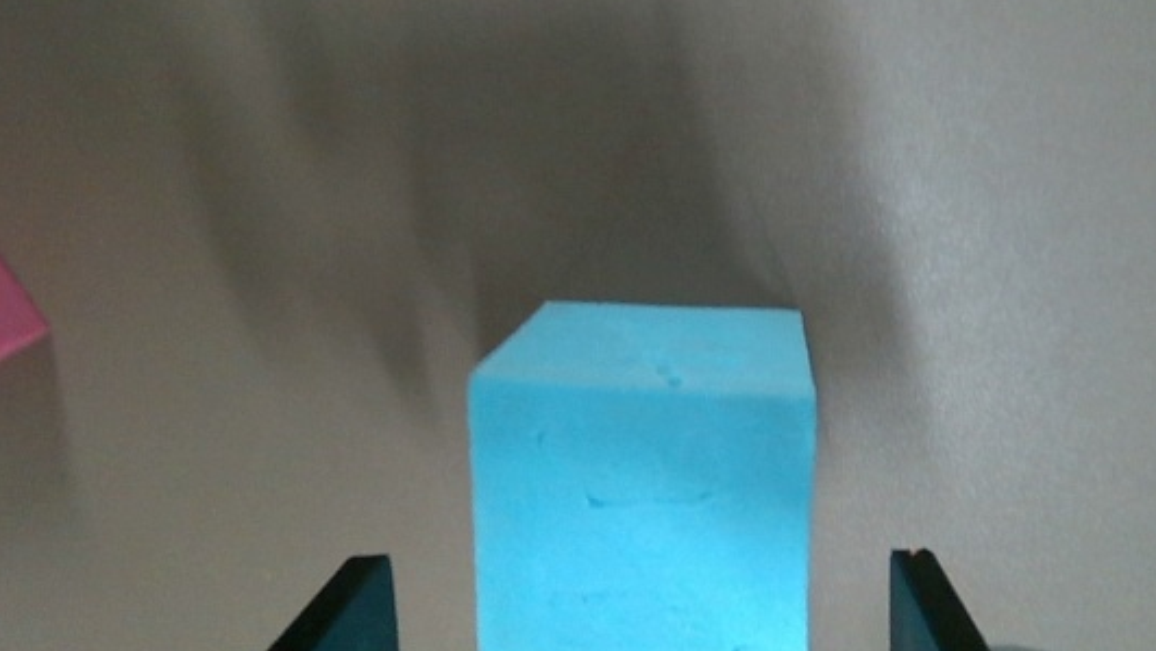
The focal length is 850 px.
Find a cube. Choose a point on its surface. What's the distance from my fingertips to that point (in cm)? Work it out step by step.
Where the fingertips would meet: pixel (644, 565), depth ≈ 16.4 cm
Cube: pixel (643, 434), depth ≈ 14.4 cm
Ahead = object depth − fingertip depth = 14.4 − 16.4 = -2.0 cm
Right of the fingertips ≈ 0.1 cm
Down from the fingertips ≈ -3.0 cm
Total distance = √(ahead² + right² + down²) = √((-2.0)² + 0.1² + (-3.0)²) = 3.6 cm
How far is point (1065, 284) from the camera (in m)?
0.192
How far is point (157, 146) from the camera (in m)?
0.199
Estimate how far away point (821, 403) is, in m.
0.201
